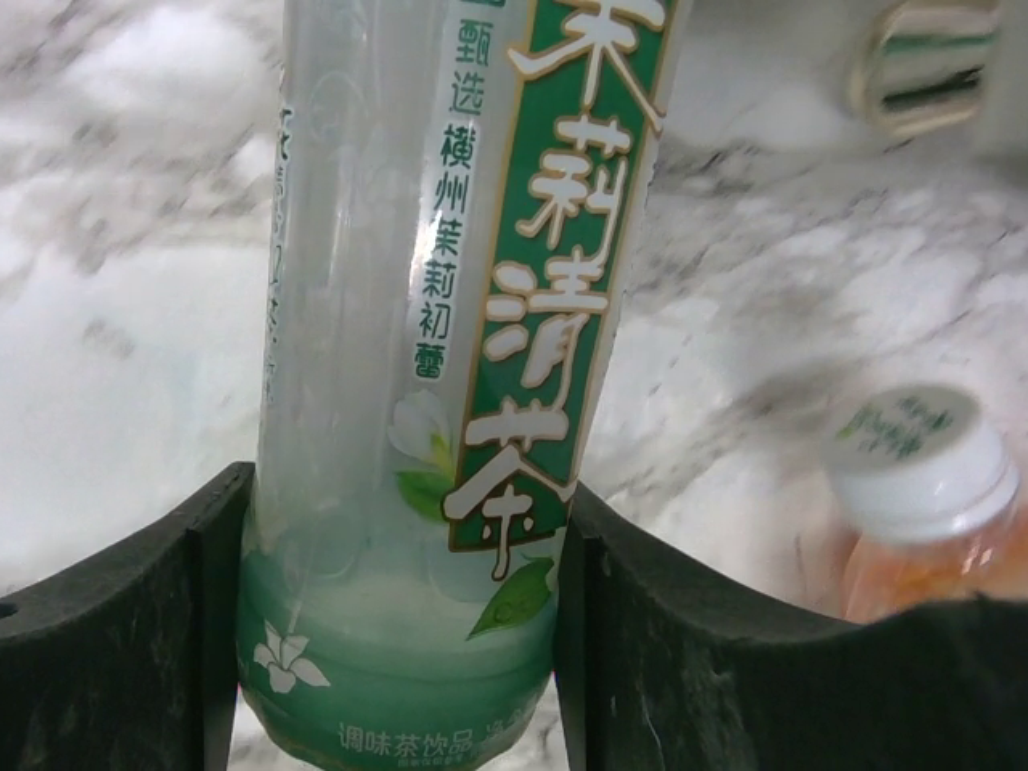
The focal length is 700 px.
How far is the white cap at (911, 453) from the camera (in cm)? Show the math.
Actual span ≈ 3.1 cm
Opposite edges: (882, 394), (953, 537)
Span in the image = √((953 − 882)² + (537 − 394)²) = 160 px
Distance = focal length × actual span ÷ span in the image = 700 × 3.1 ÷ 160 = 13.6 cm
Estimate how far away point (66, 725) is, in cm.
6.0
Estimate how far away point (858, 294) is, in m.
0.16
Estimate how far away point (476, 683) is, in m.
0.10
